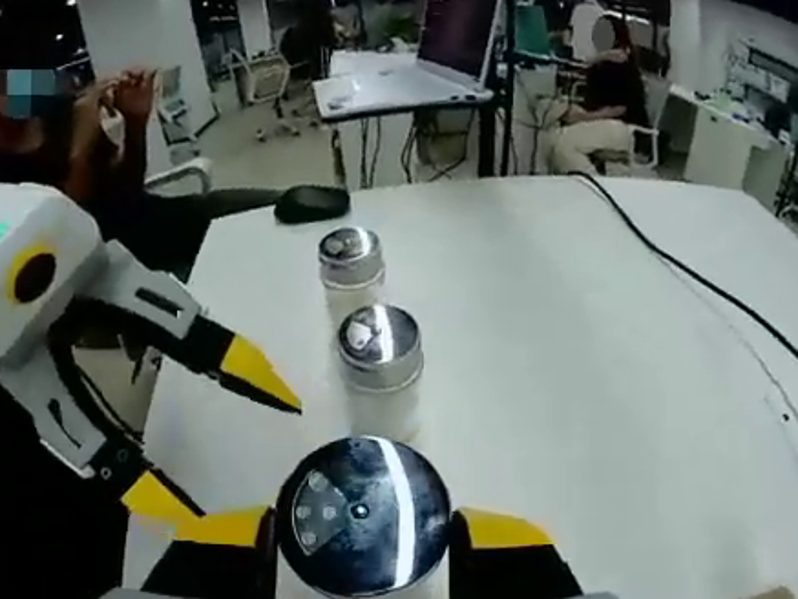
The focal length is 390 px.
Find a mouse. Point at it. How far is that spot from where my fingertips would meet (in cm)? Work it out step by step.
Where the fingertips would meet: pixel (392, 496), depth ≈ 12.8 cm
Mouse: pixel (304, 203), depth ≈ 46.7 cm
Ahead = object depth - fingertip depth = 46.7 - 12.8 = 33.9 cm
Right of the fingertips ≈ -8.3 cm
Down from the fingertips ≈ -22.8 cm
Total distance = sqrt(ahead^2 + right^2 + down^2) = sqrt(33.9^2 + (-8.3)^2 + (-22.8)^2) = 41.7 cm
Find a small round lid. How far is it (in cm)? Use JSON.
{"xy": [364, 508], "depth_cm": 11.1}
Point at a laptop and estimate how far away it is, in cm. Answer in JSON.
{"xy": [446, 73], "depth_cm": 56.4}
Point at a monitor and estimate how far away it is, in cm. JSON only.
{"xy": [470, 33], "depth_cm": 45.7}
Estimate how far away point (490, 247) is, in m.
0.401
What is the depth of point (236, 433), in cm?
27.0
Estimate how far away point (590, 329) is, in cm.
30.3
